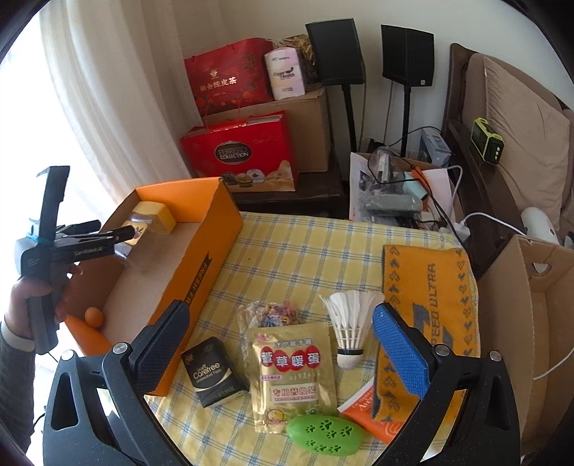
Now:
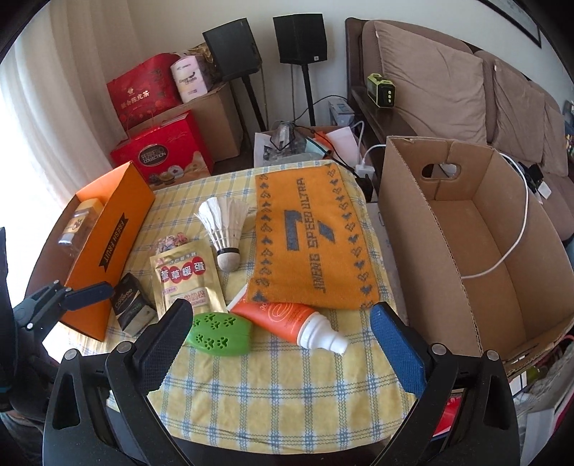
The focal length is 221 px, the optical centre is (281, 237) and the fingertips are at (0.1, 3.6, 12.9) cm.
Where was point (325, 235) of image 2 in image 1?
[447, 345]
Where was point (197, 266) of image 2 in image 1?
[311, 358]
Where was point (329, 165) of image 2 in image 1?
[460, 253]
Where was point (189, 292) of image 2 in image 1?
[297, 385]
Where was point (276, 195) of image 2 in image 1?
[405, 279]
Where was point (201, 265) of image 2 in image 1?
[316, 357]
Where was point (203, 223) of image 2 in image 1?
[331, 313]
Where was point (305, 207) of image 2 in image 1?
[432, 304]
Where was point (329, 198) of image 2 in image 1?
[455, 297]
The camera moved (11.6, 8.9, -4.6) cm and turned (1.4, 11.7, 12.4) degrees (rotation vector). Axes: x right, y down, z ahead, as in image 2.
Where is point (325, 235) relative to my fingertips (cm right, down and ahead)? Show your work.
Same point in image 1: (447, 345)
Lens distortion: too large to triangulate
Depth by eye ≈ 25.2 cm
Right of the camera ≈ 5.2 cm
Down from the camera ≈ -0.3 cm
Offset = (right, down, depth) − fingertips = (5.2, -0.3, 25.2) − (0.1, 3.6, 12.9) = (5.1, -3.9, 12.3) cm
If I closed now, would that point be between the fingertips? no
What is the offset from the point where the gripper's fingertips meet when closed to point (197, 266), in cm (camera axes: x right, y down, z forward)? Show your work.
Same point in image 1: (311, 358)
Lens distortion: too large to triangulate
Depth by eye ≈ 24.9 cm
Right of the camera ≈ -10.0 cm
Down from the camera ≈ 3.4 cm
Offset = (right, down, depth) − fingertips = (-10.0, 3.4, 24.9) − (0.1, 3.6, 12.9) = (-10.1, -0.2, 12.0) cm
If I closed now, would that point be between the fingertips? no
